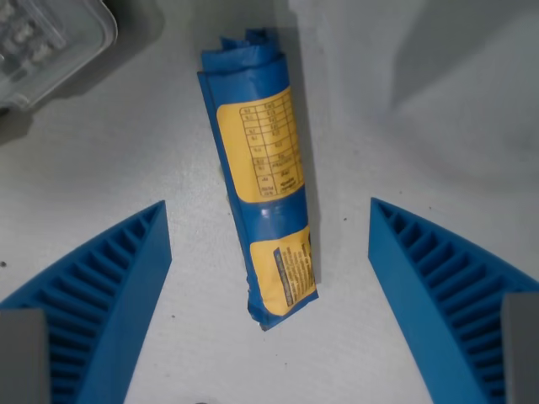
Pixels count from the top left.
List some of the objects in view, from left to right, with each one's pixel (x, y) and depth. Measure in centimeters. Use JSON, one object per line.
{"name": "clear plastic container", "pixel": [43, 43], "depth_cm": 21.5}
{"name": "blue rolled plastic package", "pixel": [245, 84], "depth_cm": 21.7}

